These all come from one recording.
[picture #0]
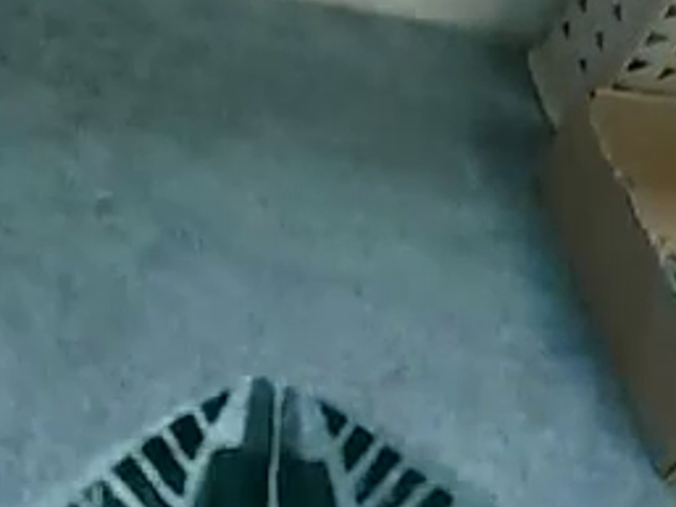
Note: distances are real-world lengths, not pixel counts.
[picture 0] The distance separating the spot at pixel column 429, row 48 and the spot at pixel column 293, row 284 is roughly 8 inches.
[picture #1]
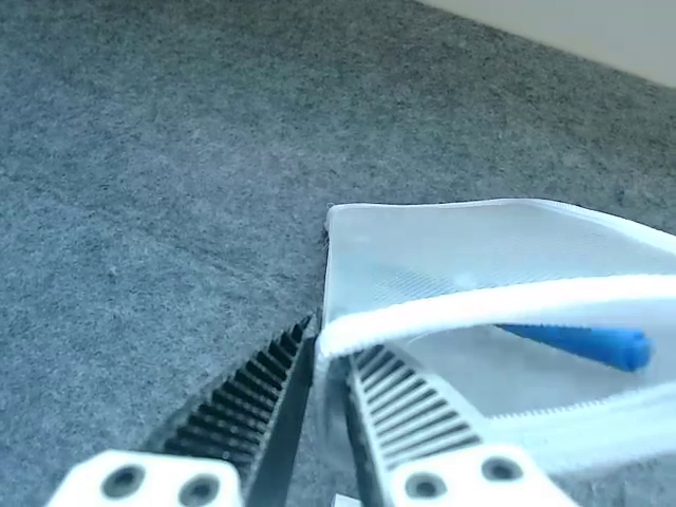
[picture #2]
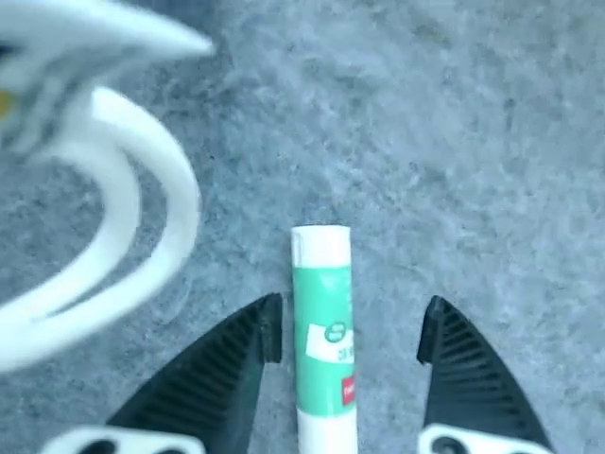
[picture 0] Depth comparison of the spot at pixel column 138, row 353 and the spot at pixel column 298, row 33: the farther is the spot at pixel column 298, row 33.
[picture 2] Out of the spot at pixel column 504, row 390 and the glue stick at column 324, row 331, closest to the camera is the spot at pixel column 504, row 390.
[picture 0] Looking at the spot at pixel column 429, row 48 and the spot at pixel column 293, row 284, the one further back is the spot at pixel column 429, row 48.
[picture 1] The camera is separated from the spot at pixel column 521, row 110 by 15 inches.
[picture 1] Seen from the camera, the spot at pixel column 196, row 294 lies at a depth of 11 inches.
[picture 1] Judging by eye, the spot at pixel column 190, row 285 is 11 inches from the camera.
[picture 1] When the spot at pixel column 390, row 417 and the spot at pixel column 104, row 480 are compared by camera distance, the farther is the spot at pixel column 390, row 417.
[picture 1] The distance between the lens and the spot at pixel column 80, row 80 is 13 inches.
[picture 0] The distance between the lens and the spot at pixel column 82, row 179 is 18 inches.
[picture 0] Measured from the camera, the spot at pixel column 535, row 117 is 24 inches away.
